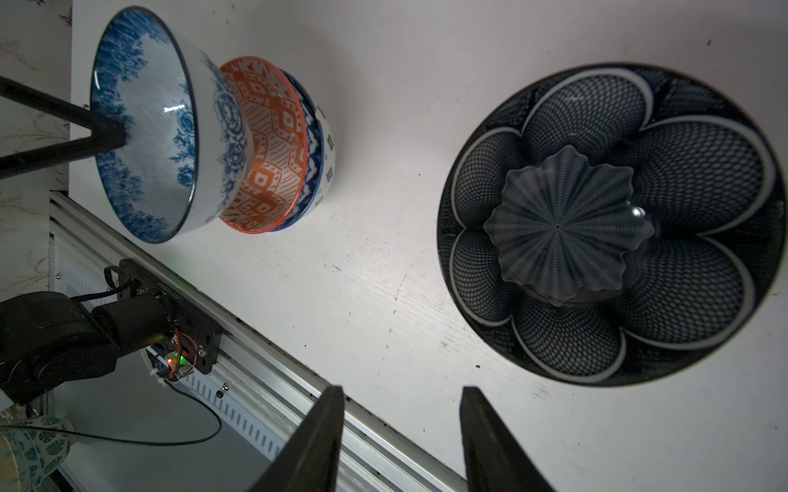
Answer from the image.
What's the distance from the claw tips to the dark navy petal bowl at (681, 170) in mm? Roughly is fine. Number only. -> 140
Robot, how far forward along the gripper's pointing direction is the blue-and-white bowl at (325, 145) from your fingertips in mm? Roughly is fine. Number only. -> 147
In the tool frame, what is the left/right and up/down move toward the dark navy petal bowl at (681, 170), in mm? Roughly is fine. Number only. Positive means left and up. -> (-115, 63)
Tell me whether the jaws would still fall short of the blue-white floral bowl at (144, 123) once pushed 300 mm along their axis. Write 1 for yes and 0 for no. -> 0
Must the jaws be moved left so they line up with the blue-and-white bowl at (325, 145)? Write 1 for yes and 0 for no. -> 1
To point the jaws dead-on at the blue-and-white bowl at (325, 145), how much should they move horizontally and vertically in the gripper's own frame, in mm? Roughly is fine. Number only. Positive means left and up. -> (52, 58)
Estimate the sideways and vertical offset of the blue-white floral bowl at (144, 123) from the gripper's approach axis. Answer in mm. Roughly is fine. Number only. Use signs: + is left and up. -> (170, 73)
